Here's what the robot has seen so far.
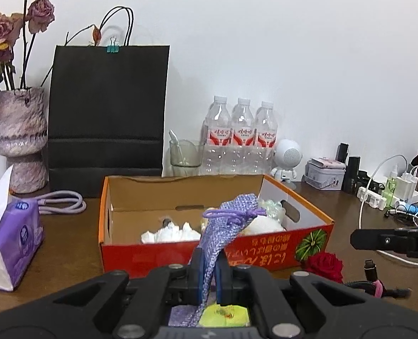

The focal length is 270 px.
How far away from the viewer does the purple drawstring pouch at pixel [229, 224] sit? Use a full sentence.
The purple drawstring pouch at pixel [229, 224] sits 136mm from the camera.
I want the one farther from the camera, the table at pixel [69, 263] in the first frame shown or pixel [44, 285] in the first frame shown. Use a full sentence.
Ranking the table at pixel [69, 263] in the first frame shown and pixel [44, 285] in the first frame shown by depth, the farther comes out as the table at pixel [69, 263] in the first frame shown.
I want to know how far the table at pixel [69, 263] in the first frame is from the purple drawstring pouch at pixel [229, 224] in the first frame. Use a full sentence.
Between the table at pixel [69, 263] in the first frame and the purple drawstring pouch at pixel [229, 224] in the first frame, the distance is 289mm.
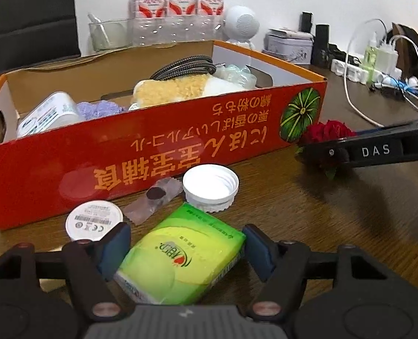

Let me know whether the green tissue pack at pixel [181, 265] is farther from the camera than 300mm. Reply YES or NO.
NO.
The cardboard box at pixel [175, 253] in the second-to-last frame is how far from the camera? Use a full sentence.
From where the picture was taken, the cardboard box at pixel [175, 253] in the second-to-last frame is about 283mm away.
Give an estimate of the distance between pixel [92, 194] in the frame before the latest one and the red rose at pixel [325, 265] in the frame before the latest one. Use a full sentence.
The distance separating pixel [92, 194] in the frame before the latest one and the red rose at pixel [325, 265] in the frame before the latest one is roughly 464mm.
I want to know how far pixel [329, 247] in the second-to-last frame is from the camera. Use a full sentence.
Pixel [329, 247] in the second-to-last frame appears at a camera distance of 423mm.
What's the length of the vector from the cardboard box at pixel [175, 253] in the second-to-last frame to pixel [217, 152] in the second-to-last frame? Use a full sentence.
Pixel [217, 152] in the second-to-last frame lies at a distance from the cardboard box at pixel [175, 253] in the second-to-last frame of about 395mm.
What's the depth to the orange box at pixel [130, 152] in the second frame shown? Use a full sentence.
Along the camera's viewing axis, the orange box at pixel [130, 152] in the second frame shown is 180mm out.
